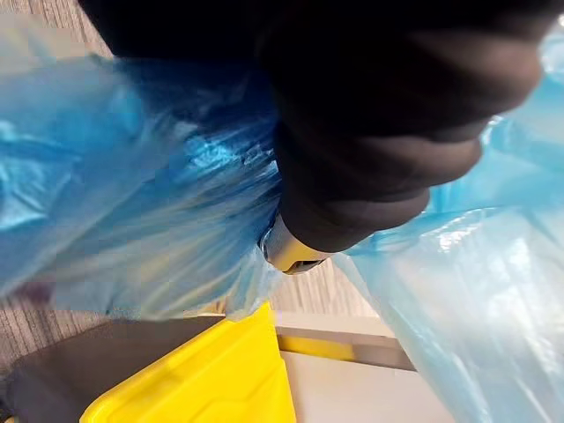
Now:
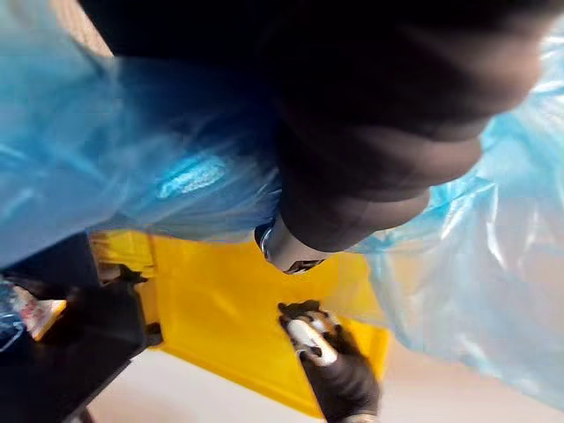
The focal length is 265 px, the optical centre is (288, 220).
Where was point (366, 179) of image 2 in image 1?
on the gripper
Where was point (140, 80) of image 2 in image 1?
on the gripper
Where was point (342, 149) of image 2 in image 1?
on the gripper
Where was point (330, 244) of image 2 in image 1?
on the gripper
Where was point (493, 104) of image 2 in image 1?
on the gripper
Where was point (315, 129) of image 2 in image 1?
on the gripper
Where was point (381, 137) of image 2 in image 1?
on the gripper
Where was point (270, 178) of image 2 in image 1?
moved
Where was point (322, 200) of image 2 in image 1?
on the gripper
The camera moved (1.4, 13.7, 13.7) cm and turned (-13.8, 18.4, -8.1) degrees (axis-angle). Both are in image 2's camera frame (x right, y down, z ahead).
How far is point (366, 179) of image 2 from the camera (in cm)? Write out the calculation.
In image 1: it moves with the camera, so can't triangulate
Depth by eye ≈ 7.5 cm
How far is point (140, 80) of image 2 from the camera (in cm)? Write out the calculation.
In image 1: it moves with the camera, so can't triangulate
Depth by eye ≈ 7.7 cm
